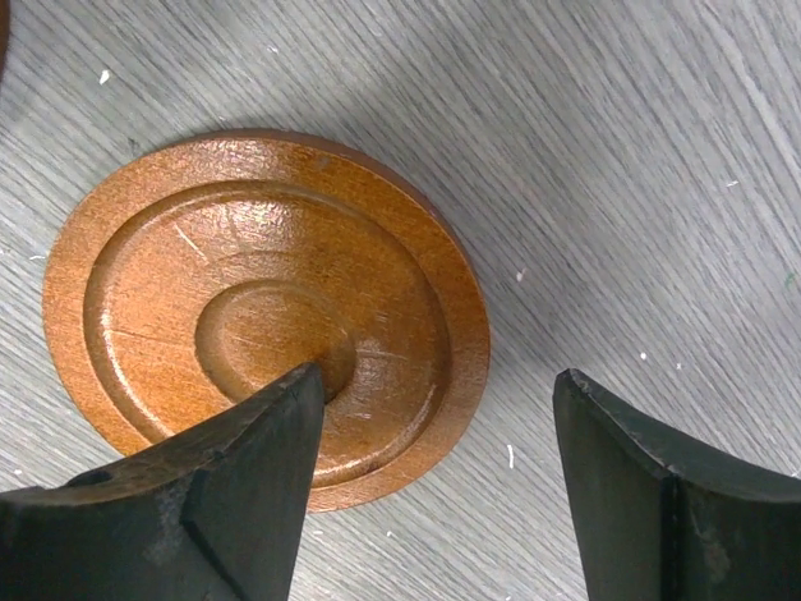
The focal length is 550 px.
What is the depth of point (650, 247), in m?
0.142
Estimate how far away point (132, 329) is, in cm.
13.8
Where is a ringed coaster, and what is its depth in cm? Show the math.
Position in the image: (253, 256)
Edge pixels: (55, 244), (485, 377)
Apparent span = √((485 - 55)² + (377 - 244)²) = 450 px
True span ≈ 10.7 cm
Depth = focal length × true span / apparent span = 550 × 10.7 / 450 = 13.1 cm
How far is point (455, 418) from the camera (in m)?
0.153
